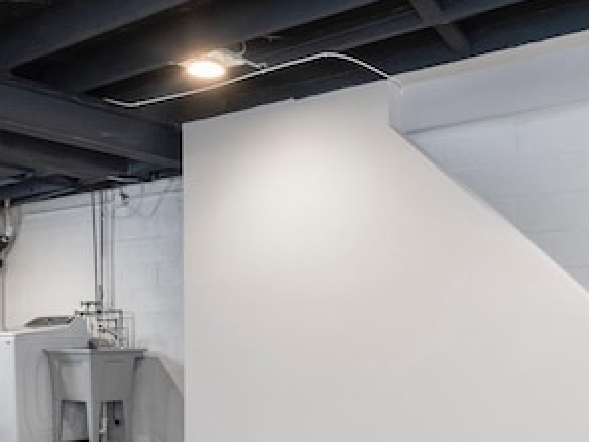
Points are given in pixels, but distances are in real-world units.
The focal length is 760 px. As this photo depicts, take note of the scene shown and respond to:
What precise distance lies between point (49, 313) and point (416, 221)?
14.9 feet

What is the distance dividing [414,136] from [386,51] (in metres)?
0.66

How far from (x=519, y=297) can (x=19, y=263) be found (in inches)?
218

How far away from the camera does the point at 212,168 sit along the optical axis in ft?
14.9

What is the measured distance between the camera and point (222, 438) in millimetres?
4302

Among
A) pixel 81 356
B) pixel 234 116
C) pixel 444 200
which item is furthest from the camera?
pixel 81 356

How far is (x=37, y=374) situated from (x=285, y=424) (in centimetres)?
283

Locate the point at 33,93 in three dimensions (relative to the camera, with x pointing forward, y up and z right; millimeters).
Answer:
(4138, 666, -1383)

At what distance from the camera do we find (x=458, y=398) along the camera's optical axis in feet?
11.3

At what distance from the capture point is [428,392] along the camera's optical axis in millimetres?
3548

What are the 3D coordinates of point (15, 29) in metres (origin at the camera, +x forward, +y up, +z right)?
(3.73, 0.90, -1.33)

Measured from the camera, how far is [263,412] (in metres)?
4.14

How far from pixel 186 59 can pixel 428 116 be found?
54.5 inches

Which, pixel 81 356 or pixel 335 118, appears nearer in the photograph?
pixel 335 118

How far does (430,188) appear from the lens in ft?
12.0

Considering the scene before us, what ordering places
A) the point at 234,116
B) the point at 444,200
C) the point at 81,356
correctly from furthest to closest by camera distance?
the point at 81,356, the point at 234,116, the point at 444,200

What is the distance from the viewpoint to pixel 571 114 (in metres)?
4.02

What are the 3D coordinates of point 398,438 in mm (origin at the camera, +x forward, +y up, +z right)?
(3617, -1054, 503)

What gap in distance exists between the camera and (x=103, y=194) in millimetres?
6824

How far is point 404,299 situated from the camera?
3.70 meters

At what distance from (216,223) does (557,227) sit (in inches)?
74.9

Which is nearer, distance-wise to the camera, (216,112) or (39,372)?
(216,112)
